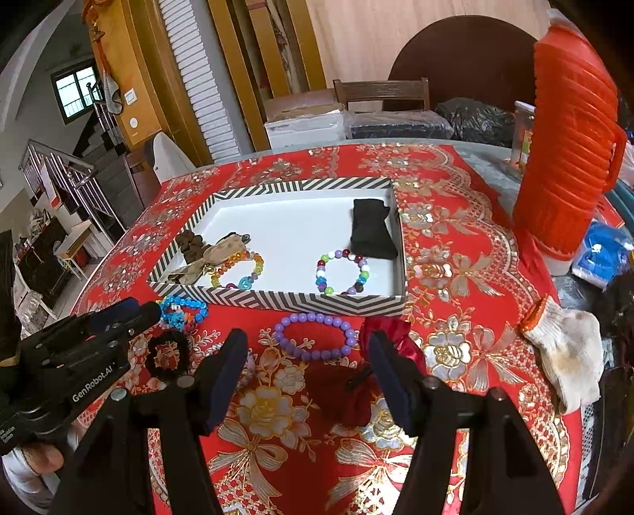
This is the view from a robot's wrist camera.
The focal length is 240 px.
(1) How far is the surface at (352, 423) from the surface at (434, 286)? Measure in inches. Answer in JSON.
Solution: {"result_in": 6.5}
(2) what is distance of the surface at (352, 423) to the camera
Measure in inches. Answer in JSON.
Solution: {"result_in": 6.3}
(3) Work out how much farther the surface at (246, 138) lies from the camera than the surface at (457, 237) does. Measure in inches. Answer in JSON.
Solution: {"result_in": 36.5}
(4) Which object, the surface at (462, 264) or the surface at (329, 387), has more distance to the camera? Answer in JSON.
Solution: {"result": "surface at (462, 264)"}
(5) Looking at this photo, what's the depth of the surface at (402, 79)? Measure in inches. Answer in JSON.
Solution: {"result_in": 31.0}
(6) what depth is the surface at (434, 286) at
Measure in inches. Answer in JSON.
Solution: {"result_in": 9.4}
